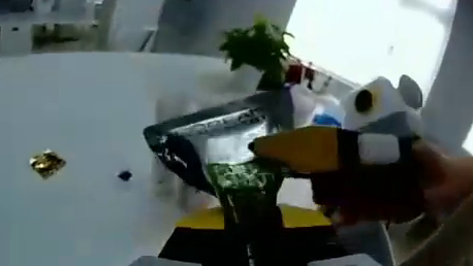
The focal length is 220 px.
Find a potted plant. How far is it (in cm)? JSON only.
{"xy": [260, 50], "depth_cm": 101.1}
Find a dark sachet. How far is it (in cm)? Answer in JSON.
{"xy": [209, 138], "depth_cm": 13.9}
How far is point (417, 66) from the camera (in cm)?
166.2
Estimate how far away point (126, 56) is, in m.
1.011
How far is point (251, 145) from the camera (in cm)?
13.4
